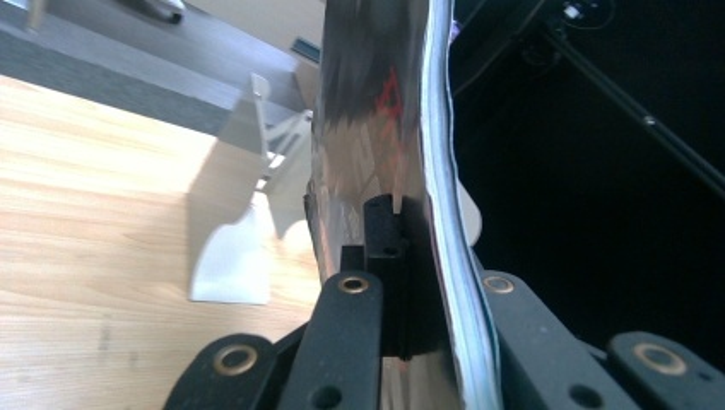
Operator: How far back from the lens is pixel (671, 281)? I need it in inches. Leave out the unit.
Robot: 43.2
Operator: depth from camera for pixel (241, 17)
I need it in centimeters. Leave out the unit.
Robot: 146.1
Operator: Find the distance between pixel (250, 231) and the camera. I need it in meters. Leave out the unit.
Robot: 0.447
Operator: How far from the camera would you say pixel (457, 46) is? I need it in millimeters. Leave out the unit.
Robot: 1565
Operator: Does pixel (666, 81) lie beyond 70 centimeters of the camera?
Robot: yep
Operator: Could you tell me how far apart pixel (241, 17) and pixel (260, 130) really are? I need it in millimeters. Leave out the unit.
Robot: 1398
